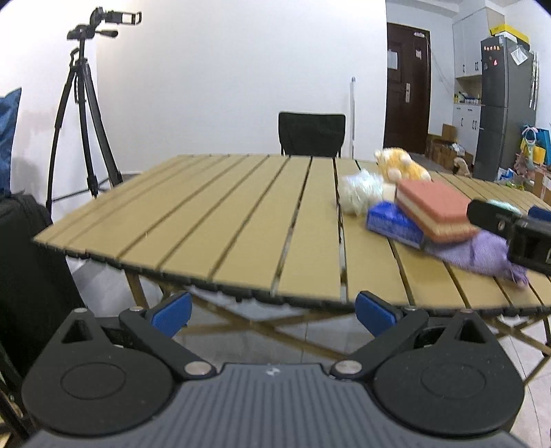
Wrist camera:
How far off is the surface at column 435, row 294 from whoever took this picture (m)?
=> 0.193
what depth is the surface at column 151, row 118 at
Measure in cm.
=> 192.6
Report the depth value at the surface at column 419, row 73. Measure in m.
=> 3.017
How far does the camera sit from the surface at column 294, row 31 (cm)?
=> 141.3
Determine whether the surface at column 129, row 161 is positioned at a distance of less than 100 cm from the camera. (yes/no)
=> No
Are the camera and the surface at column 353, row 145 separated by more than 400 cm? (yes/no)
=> No
